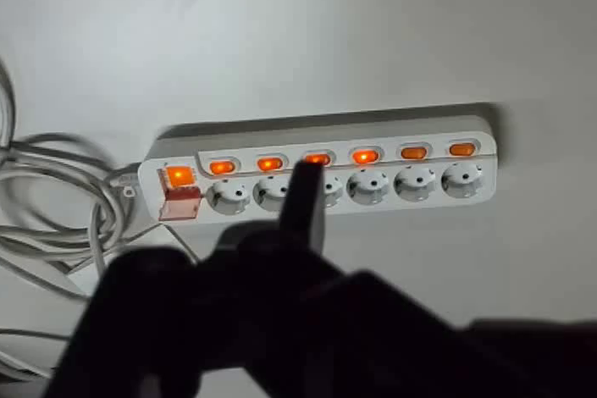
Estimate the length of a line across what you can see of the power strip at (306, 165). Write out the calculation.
Real size: about 32.0 cm
Endpoints: (136, 180), (501, 150)
Size in the image = sqrt((501 - 136)^2 + (180 - 150)^2) = 366 px
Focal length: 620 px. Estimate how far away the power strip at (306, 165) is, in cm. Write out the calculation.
Depth = focal length * real size / size in the image = 620 * 32.0 / 366 = 54.2 cm
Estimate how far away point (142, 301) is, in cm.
9.7
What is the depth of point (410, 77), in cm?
54.4
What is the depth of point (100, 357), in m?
0.09
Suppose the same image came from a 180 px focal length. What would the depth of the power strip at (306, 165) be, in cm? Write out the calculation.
Depth = focal length * real size / size in the image = 180 * 32.0 / 366 = 15.7 cm
